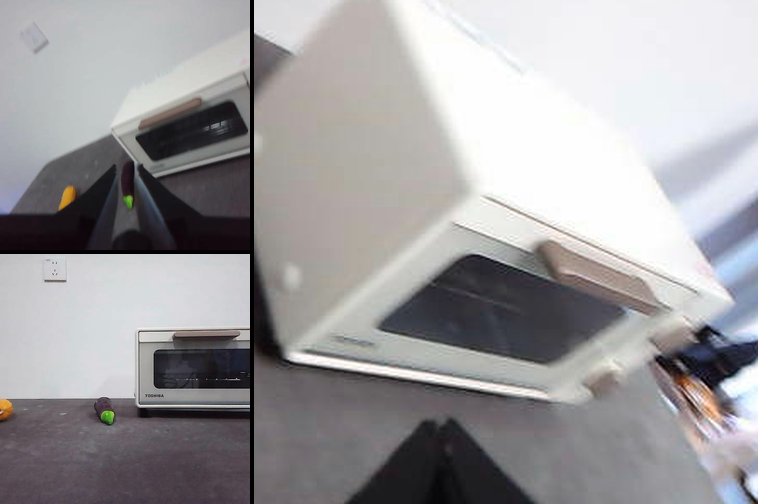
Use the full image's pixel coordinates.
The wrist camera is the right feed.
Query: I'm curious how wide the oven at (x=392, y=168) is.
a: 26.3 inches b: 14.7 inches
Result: b: 14.7 inches
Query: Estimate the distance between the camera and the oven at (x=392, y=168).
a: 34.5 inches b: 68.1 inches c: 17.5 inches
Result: c: 17.5 inches
